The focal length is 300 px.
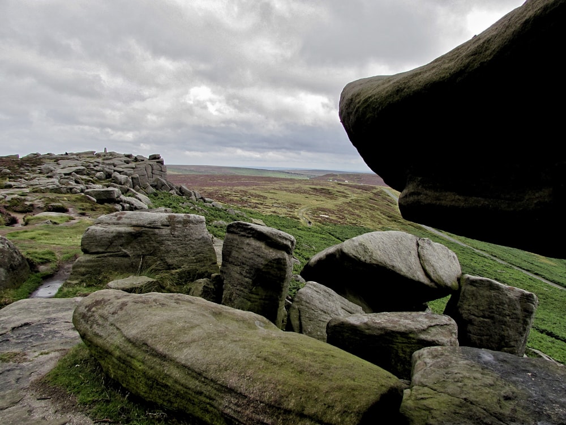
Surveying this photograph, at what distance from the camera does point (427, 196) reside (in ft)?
21.4

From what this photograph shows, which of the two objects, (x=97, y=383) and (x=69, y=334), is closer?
(x=97, y=383)

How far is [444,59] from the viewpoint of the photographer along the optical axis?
5270 millimetres

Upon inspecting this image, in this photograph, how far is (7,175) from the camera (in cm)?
3366

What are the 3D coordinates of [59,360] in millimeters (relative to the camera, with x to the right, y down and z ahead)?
(-4889, 3228, 6504)

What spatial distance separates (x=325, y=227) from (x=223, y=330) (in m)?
51.4

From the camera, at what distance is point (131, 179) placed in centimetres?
3834

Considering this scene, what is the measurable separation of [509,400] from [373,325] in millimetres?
4271

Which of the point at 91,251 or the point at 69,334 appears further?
the point at 91,251

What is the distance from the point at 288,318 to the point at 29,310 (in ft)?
28.4

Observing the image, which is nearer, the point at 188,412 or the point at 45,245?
the point at 188,412

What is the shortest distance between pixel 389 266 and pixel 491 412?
935cm

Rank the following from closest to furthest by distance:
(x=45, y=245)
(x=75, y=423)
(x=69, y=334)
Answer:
(x=75, y=423)
(x=69, y=334)
(x=45, y=245)

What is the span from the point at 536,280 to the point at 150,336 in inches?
2169

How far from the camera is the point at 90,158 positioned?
5016 cm

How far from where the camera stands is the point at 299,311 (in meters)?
12.3

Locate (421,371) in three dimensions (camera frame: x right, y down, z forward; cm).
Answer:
(296, 340, 636)

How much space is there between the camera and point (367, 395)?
5.06 m

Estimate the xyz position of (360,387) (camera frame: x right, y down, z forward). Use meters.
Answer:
(1.35, 3.05, 5.20)

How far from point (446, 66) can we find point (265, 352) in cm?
607

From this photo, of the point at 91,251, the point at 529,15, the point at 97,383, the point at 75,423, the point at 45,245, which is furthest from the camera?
the point at 45,245

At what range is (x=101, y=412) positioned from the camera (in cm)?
519

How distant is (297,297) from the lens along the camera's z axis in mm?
12867
